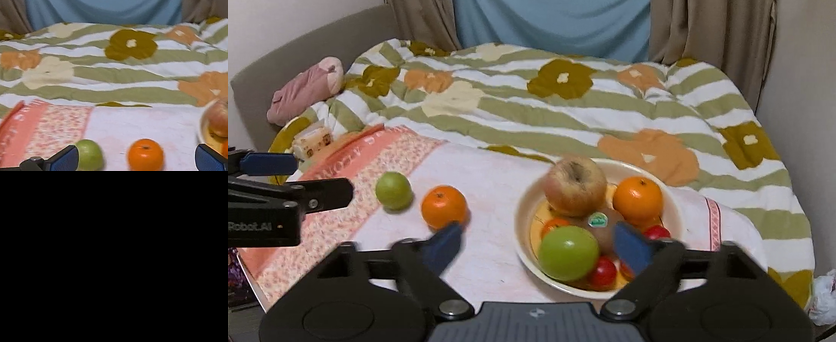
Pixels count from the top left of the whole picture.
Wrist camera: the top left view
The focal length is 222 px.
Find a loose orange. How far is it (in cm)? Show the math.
Pixel: (146, 156)
Endpoints: (126, 157), (164, 157)
Apparent size = 164 − 126 = 38 px
Physical size ≈ 5.8 cm
Distance = focal length × physical size ÷ apparent size = 222 × 5.8 ÷ 38 = 33.9 cm
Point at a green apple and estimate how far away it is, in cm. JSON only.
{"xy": [88, 156], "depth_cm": 32.1}
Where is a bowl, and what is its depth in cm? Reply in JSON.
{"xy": [202, 126], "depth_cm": 37.9}
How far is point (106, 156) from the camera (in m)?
0.37
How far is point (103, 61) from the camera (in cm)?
97.9
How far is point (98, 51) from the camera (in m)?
1.05
